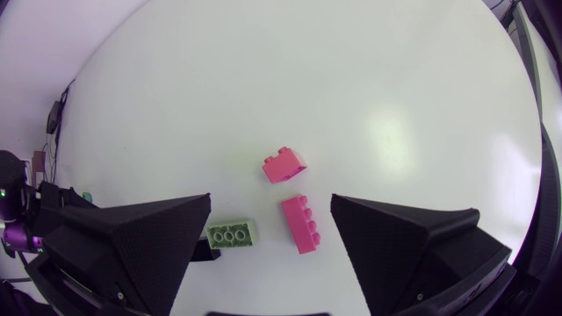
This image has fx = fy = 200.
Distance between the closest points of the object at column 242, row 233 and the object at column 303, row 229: 4.3 cm
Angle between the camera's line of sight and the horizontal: 76 degrees
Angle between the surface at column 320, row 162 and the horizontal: 0 degrees
